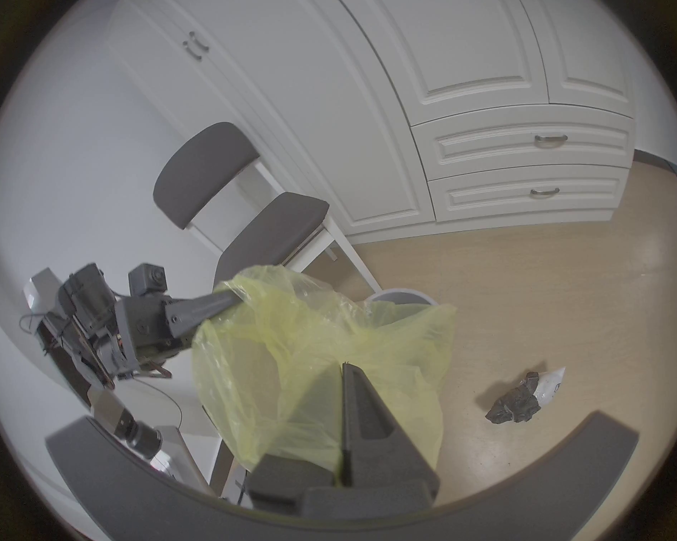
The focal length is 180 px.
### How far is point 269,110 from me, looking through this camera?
~0.445 meters.

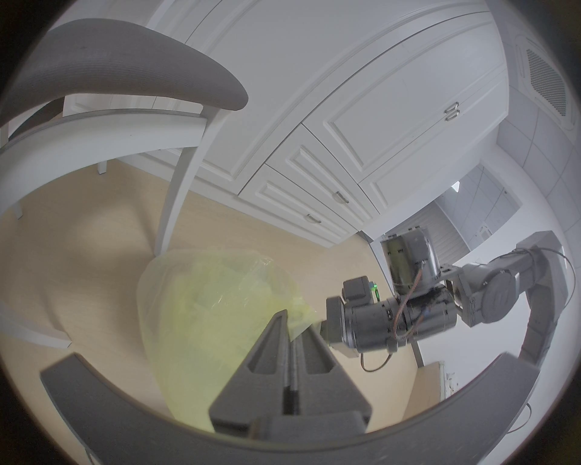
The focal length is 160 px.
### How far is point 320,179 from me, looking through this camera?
~0.622 meters.

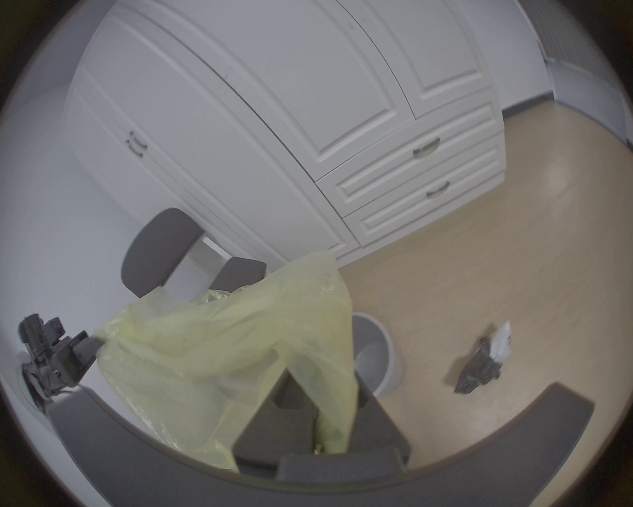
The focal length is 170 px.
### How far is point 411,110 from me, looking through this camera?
~0.385 meters.

